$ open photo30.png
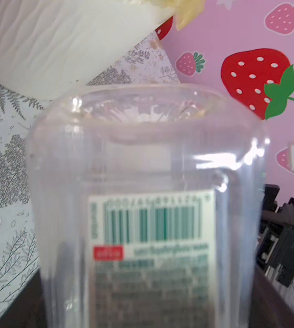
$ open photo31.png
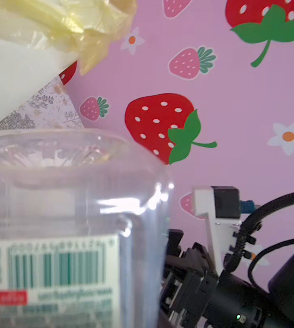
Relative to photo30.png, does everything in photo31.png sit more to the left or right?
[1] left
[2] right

1

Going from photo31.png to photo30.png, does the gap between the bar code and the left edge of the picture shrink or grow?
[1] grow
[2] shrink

1

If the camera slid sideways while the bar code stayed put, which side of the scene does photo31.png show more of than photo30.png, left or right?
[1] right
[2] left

1

